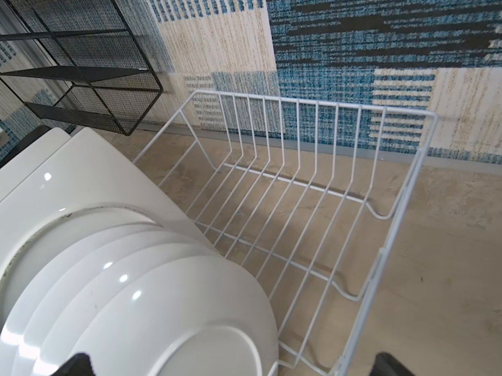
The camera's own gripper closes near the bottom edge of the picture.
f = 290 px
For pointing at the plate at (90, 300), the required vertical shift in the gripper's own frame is down.
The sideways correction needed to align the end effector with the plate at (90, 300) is 0.096 meters to the left.
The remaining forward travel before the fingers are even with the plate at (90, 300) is 0.091 meters.
